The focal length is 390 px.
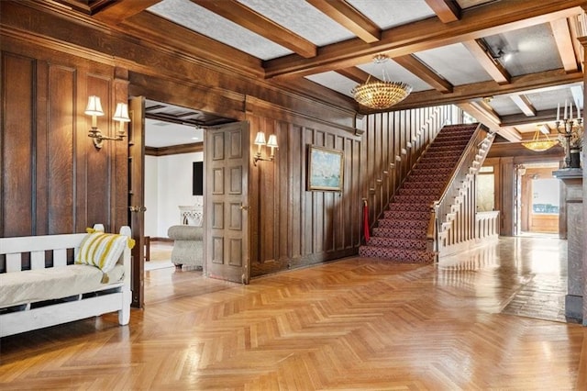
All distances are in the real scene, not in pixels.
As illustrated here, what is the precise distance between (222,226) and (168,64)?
226cm

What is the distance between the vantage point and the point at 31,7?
340cm

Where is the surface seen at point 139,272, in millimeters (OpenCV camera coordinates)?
(-1585, 790, 4043)

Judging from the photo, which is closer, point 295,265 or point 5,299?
point 5,299

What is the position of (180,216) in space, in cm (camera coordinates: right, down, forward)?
(-327, 60, 1132)

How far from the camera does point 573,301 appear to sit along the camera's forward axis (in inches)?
150

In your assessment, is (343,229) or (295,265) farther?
(343,229)

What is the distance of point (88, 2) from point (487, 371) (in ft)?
14.8

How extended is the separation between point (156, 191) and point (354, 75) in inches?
317

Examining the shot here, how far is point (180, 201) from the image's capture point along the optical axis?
37.6ft

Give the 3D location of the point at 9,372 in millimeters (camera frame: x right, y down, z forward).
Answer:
(-1866, 1161, 2576)

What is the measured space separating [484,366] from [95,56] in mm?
4270

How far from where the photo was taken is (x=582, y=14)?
148 inches

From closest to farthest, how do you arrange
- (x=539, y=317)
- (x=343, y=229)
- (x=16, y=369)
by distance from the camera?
(x=16, y=369) → (x=539, y=317) → (x=343, y=229)

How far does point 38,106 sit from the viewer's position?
3.44m

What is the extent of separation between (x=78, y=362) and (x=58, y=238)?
1.22 meters

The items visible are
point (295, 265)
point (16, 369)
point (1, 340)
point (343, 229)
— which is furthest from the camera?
point (343, 229)

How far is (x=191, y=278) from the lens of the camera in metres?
5.68

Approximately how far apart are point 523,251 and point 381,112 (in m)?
4.63

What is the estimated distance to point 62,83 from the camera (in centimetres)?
360

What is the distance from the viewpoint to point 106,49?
3.93m

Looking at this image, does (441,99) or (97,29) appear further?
(441,99)

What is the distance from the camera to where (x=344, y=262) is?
23.1 ft
